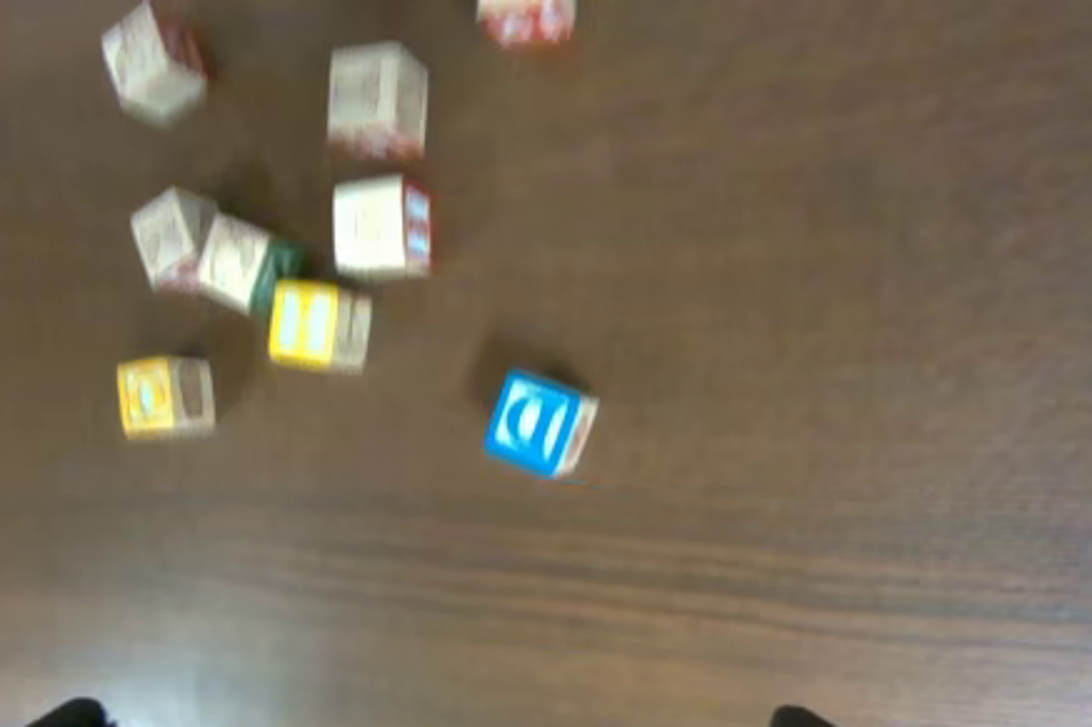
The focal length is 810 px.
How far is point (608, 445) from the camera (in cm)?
31.7
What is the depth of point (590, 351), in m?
0.32
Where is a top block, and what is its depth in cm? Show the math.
Pixel: (376, 73)
Opposite edges: (331, 101), (426, 101)
Apparent size = 426 - 331 = 95 px
Real size ≈ 3.9 cm
Distance = focal length * real size / apparent size = 810 * 3.9 / 95 = 33.3 cm
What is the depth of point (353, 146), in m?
0.35
